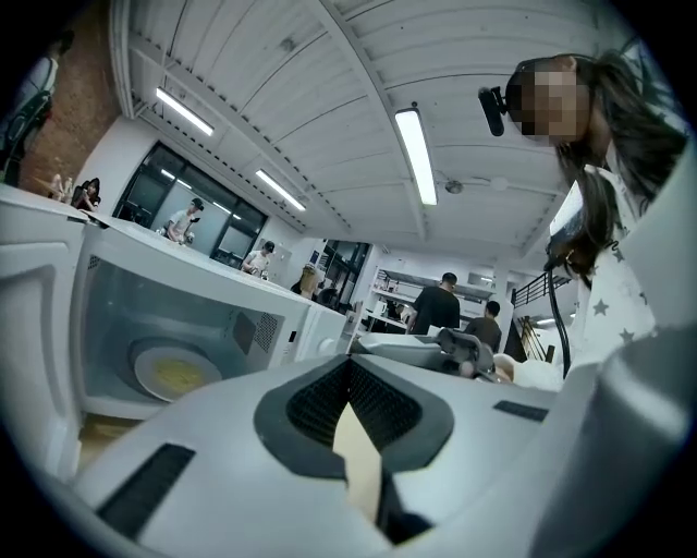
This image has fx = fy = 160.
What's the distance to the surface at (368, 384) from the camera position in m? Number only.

0.08

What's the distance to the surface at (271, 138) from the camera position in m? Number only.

2.09

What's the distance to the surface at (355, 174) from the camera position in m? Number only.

2.50

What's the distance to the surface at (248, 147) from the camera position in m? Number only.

2.33

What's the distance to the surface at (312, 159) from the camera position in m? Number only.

2.41

